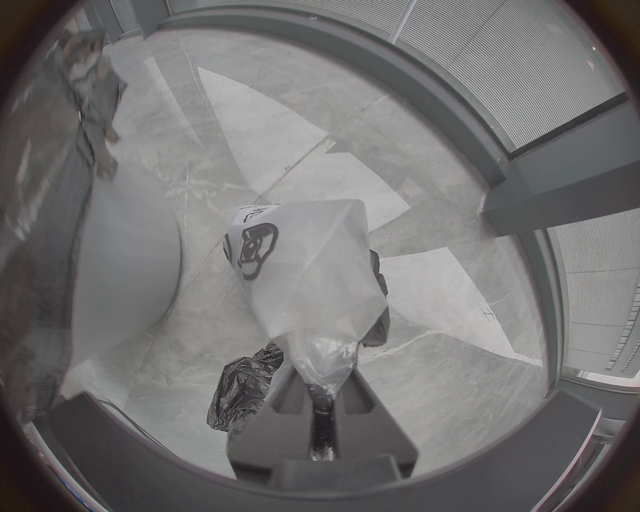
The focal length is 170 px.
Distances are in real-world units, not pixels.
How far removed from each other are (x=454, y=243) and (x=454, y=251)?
0.038 ft

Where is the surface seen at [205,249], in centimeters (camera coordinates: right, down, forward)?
(-13.7, -0.9, 18.7)

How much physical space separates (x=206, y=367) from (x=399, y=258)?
0.947ft

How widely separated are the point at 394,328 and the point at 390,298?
0.042 meters

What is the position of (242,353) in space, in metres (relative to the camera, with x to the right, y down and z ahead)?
(-0.095, 0.120, 0.188)

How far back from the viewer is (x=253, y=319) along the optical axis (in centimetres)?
19.2

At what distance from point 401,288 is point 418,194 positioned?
13.5 cm

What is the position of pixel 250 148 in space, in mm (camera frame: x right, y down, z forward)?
(-91, -145, 199)

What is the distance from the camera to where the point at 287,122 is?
206 mm

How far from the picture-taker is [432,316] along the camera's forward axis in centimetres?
21.2

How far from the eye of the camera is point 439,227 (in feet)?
0.717

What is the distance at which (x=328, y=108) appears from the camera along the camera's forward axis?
0.212m

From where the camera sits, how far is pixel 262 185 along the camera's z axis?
19.9cm

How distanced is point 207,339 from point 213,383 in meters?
0.064

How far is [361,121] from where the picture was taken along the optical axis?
0.707 ft

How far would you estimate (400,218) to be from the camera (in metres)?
0.213

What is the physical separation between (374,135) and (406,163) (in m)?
0.062

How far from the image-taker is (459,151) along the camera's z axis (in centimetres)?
22.9
